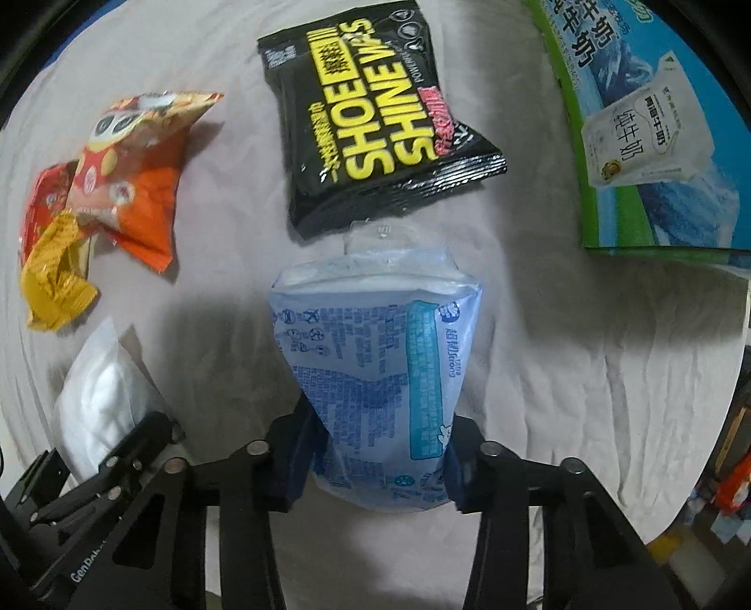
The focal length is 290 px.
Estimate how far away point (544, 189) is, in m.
0.106
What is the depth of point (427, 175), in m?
0.099
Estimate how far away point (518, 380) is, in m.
0.121
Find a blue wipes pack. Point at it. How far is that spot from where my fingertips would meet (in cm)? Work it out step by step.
Where the fingertips would meet: pixel (375, 398), depth: about 12.9 cm
Blue wipes pack: pixel (380, 376), depth: about 8.3 cm
Ahead = object depth - fingertip depth = 8.3 - 12.9 = -4.6 cm
Right of the fingertips: about 0.1 cm
Down from the fingertips: about -2.0 cm
Distance = sqrt(ahead^2 + right^2 + down^2) = sqrt((-4.6)^2 + 0.1^2 + (-2.0)^2) = 5.0 cm
